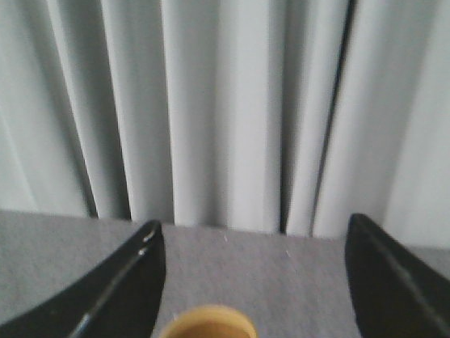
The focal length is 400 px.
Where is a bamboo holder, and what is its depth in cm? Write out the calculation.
Position in the image: (208, 323)
Opposite edges: (170, 323), (252, 323)
Size in pixels = 252 - 170 = 82 px
True size: about 7.2 cm
Depth = focal length * true size / size in pixels = 400 * 7.2 / 82 = 35.1 cm
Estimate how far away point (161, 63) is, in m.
0.619
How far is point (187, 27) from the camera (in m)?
0.561
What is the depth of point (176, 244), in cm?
64.8
